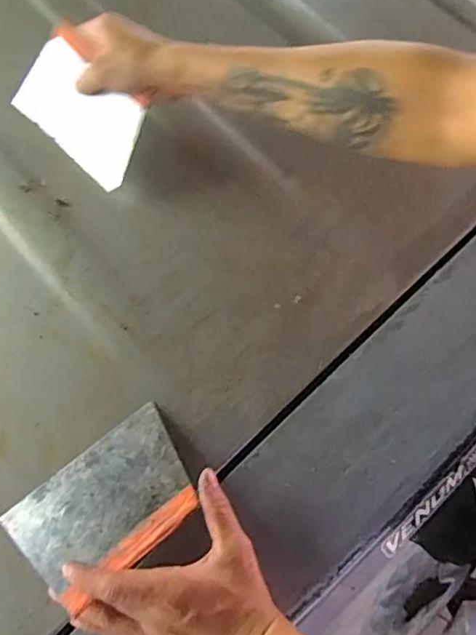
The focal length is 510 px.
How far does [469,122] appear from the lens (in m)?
0.33

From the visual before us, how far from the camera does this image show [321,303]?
1.630 ft

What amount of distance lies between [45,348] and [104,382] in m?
0.07

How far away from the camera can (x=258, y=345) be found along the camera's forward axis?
48.3 cm

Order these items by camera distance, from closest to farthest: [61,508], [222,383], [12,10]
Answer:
[61,508] < [222,383] < [12,10]

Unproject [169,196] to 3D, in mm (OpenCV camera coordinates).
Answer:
(-71, -126, 523)

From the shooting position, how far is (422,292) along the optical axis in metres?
0.51

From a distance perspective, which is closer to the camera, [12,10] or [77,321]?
[77,321]

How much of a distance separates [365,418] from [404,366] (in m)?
0.07

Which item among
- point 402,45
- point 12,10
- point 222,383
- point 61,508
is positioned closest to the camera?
point 402,45

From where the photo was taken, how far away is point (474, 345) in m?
0.50

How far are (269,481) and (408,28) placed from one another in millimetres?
569

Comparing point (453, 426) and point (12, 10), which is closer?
point (453, 426)

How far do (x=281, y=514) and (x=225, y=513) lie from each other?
62 millimetres

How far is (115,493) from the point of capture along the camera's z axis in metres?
0.42

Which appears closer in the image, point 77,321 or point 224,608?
point 224,608

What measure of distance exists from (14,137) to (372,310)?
0.42 meters

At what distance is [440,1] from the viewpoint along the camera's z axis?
64.3cm

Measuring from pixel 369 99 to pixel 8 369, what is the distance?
389 mm

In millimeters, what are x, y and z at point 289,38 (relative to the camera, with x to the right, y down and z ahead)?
(64, -345, 609)

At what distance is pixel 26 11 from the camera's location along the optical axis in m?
0.59

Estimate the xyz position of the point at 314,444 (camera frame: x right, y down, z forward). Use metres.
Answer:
(0.066, 0.108, 0.457)

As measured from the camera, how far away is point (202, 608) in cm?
37.6
